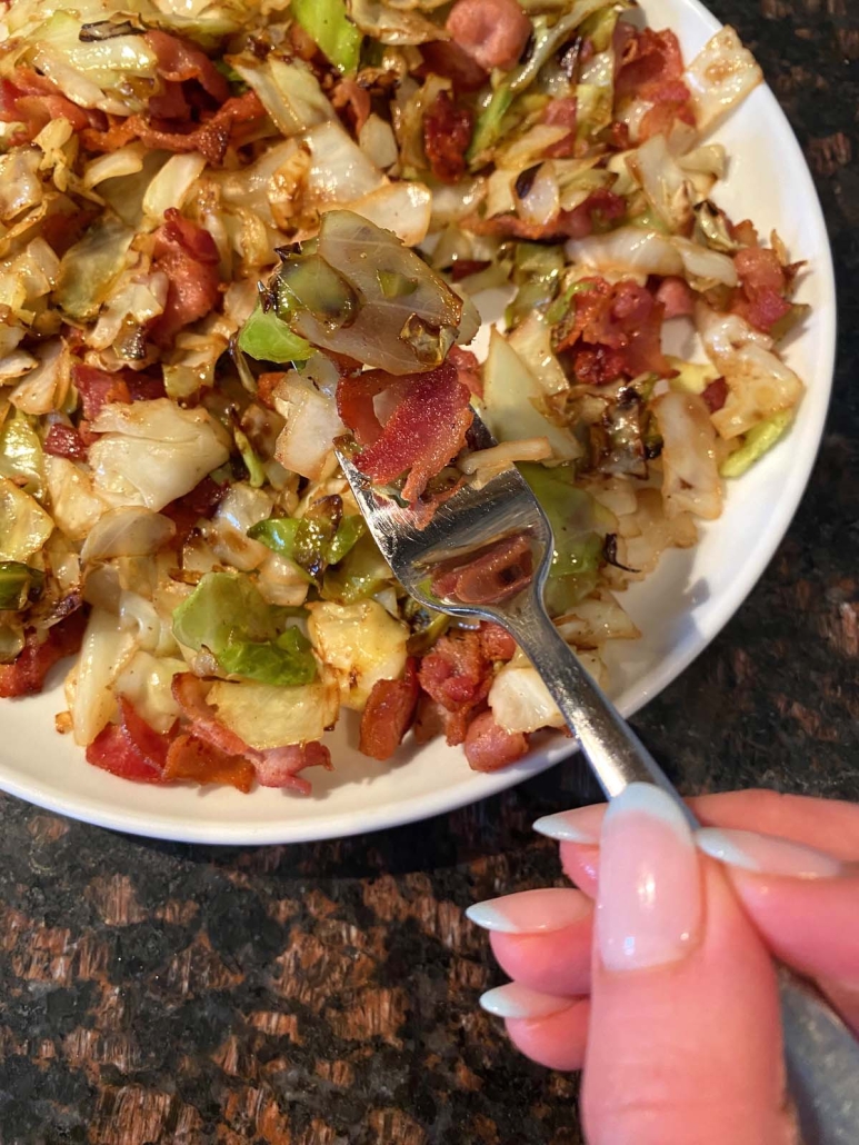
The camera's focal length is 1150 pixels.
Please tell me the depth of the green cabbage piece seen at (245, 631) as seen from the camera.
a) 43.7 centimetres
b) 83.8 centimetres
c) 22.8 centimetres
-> c
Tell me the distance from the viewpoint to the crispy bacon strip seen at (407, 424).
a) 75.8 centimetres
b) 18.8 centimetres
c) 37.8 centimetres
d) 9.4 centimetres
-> b
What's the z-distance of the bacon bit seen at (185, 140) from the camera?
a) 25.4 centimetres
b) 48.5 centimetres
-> a
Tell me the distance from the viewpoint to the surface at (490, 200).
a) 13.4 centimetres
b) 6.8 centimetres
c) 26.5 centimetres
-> c
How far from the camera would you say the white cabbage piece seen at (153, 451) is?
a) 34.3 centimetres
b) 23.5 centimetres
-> b
